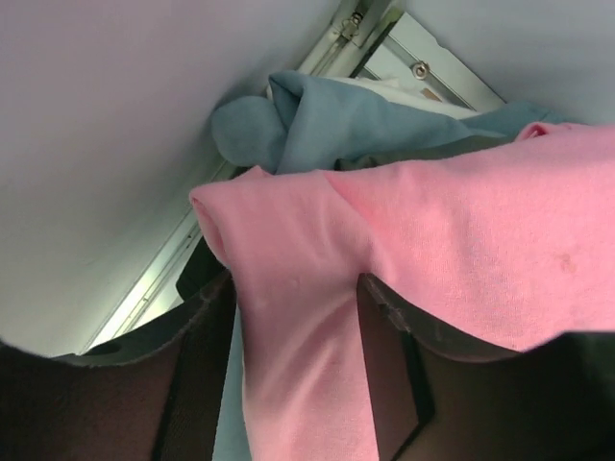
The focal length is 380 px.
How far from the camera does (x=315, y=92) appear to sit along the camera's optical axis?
0.520 feet

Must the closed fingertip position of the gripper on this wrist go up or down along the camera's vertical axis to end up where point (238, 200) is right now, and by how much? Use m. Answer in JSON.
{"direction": "up", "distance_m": 0.030}

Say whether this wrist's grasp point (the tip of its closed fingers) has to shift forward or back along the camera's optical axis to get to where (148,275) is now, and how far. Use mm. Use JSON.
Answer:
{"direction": "forward", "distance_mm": 121}

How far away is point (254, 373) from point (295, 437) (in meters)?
0.028

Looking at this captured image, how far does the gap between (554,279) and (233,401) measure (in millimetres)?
140

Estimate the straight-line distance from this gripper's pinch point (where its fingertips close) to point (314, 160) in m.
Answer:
0.050

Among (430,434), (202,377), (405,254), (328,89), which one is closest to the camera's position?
(430,434)

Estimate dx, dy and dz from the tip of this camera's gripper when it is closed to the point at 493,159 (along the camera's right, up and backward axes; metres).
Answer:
(0.077, 0.047, -0.001)

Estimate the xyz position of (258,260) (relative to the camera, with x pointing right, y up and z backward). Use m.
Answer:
(-0.018, -0.010, -0.132)

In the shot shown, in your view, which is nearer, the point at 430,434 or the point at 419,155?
the point at 430,434

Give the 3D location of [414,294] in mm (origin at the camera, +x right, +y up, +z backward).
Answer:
(40, -23, -143)

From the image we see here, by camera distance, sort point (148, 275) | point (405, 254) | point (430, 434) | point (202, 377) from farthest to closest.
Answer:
point (148, 275) > point (405, 254) > point (202, 377) > point (430, 434)

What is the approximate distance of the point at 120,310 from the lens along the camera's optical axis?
0.270 m

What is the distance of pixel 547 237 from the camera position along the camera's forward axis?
0.145 m

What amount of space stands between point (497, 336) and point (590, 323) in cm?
3.9

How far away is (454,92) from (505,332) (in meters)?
0.196

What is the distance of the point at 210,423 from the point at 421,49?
10.81 inches

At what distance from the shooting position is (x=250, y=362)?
0.133 metres

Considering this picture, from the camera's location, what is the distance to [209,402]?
104mm

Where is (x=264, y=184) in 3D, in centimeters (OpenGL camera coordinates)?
(-1.6, 1.7, -13.7)

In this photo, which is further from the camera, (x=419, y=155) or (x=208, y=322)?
(x=419, y=155)

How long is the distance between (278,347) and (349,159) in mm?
88

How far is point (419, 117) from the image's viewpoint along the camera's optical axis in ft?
0.647

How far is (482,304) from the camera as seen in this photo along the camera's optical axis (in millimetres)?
144

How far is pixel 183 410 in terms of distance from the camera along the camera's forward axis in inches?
3.18

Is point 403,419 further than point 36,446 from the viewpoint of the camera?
Yes

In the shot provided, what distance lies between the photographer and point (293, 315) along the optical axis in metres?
0.135
